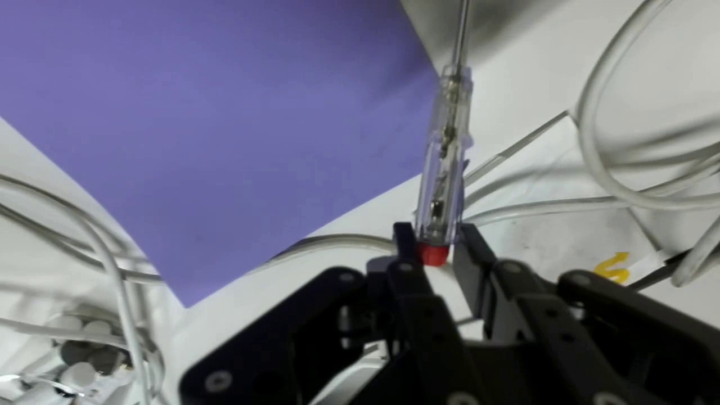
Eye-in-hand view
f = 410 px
Input: Give me the depth of the surface at (205, 156).
Output: Somewhere near 288 mm.
Input: Point to the screwdriver. If it isn't there, say not visible.
Output: (444, 163)
